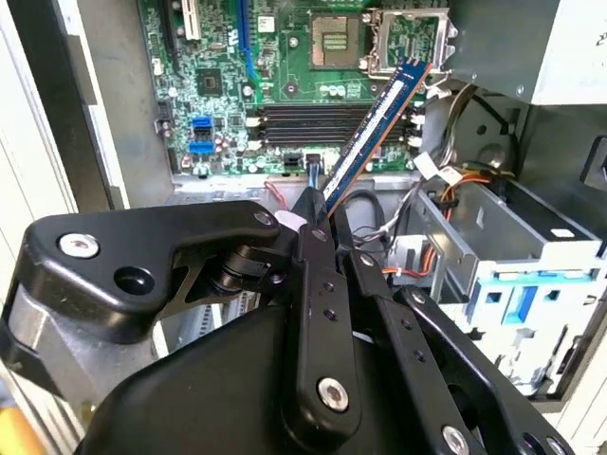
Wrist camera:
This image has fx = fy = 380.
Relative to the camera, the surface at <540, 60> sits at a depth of 8 in.
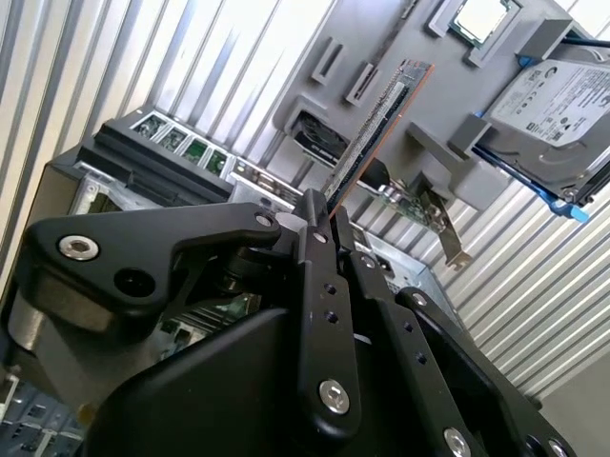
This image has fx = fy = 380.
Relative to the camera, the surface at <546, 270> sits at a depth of 18 in.
